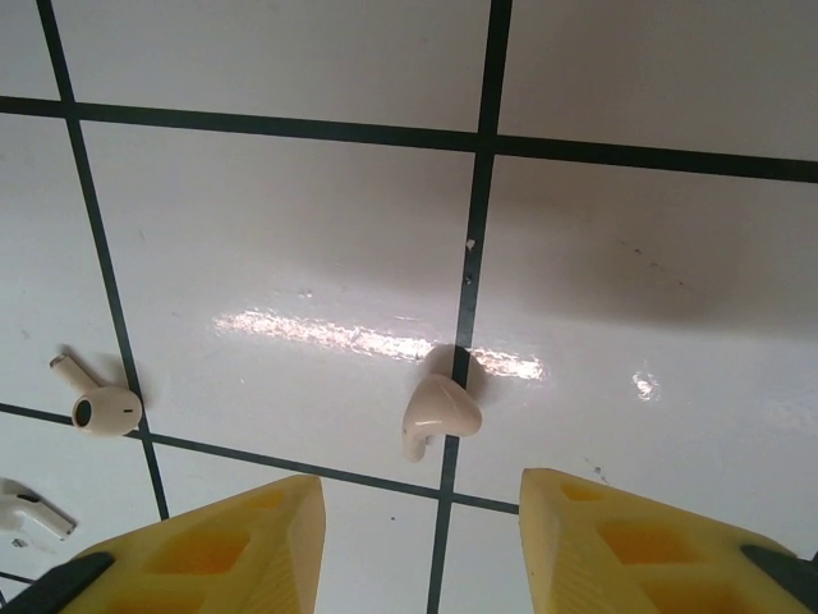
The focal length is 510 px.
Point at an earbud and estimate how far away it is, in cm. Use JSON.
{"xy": [441, 408], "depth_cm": 11.8}
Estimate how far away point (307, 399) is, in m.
0.144
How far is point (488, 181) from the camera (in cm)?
10.7
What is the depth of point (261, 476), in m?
0.162
